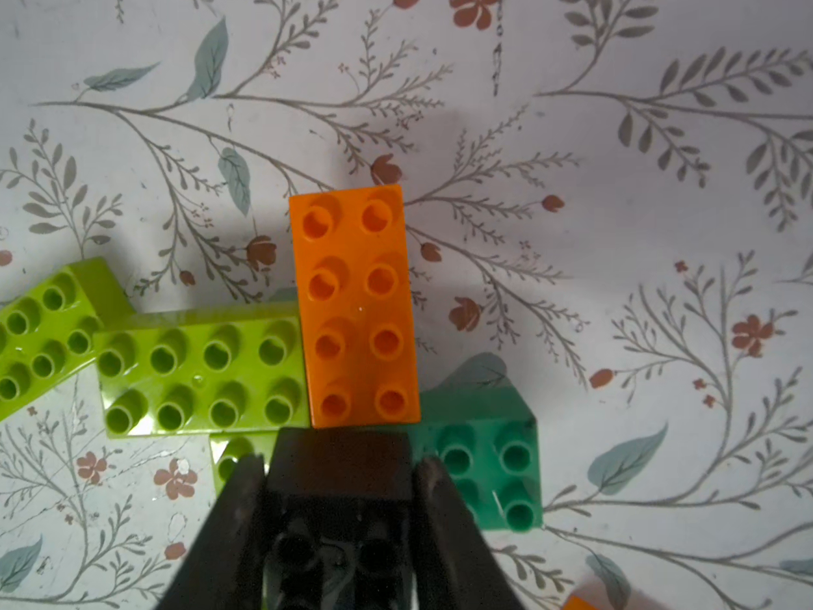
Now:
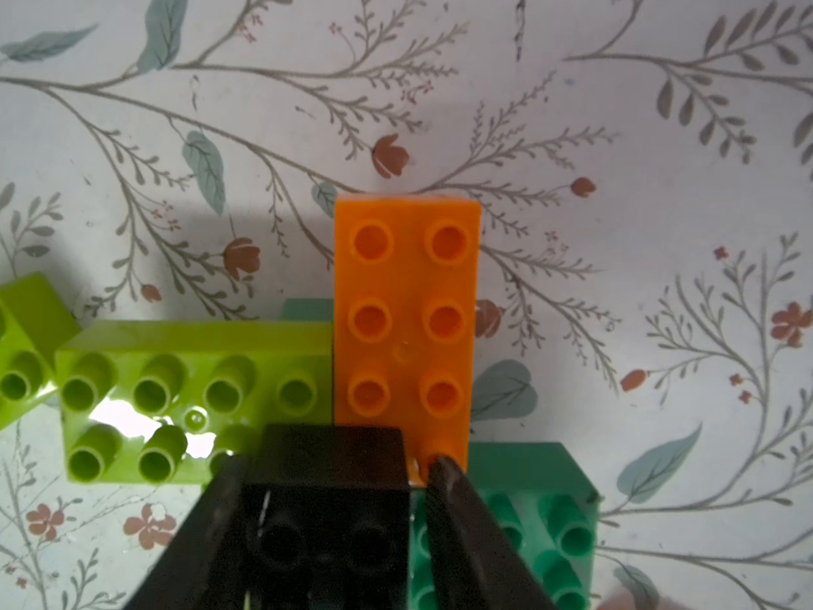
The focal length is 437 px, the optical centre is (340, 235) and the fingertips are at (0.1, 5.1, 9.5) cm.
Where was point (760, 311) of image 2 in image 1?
[721, 322]
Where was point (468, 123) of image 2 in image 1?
[453, 147]
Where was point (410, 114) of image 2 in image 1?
[403, 138]
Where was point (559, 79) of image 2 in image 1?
[531, 111]
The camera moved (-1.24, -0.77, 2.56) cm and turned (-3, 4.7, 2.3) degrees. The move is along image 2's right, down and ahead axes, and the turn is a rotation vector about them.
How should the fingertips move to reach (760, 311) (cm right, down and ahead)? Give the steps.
Same point in image 1: (721, 322)
Lens distortion: small
Corrected for the turn = (721, 322) rotated by (3, -4.7, -2.3) degrees = (662, 280)
Disparity in x = 662 − 760 = -98 px
Pixels from centre = 662 − 340 = 322 px
Depth = (focal length × move right − pixels from centre × move ahead) / disparity = (437 × (-1.24) − 322 × 2.56) / (-98) = (-541.88 − 824.32) / (-98) = -1366.2 / (-98) = 13.9 cm
Right of the camera = (x − centre x) × depth / focal length = (760 − 340) × 13.9 / 437 = 13.4 cm
Down from the camera = (y − centre y) × depth / focal length = (311 − 235) × 13.9 / 437 = 2.4 cm
From the fingertips = (right, down, depth) − fingertips = (13.4, 2.4, 13.9) − (0.1, 5.1, 9.5) = (13.3, -2.7, 4.4) cm
Between the fingers? no
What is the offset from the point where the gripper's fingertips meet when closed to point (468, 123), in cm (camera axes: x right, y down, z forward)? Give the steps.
Same point in image 1: (453, 147)
Lens distortion: small
Corrected for the turn = (453, 147) rotated by (3, -4.7, -2.3) degrees = (413, 121)
Disparity in x = 413 − 468 = -55 px
Pixels from centre = 413 − 340 = 73 px
Depth = (focal length × move right − pixels from centre × move ahead) / disparity = (437 × (-1.24) − 73 × 2.56) / (-55) = (-541.88 − 186.88) / (-55) = -728.76 / (-55) = 13.3 cm
Right of the camera ≈ 3.9 cm
Down from the camera ≈ -3.2 cm
From the fingertips = (right, down, depth) − fingertips = (3.9, -3.2, 13.3) − (0.1, 5.1, 9.5) = (3.8, -8.3, 3.8) cm
Between the fingers? no
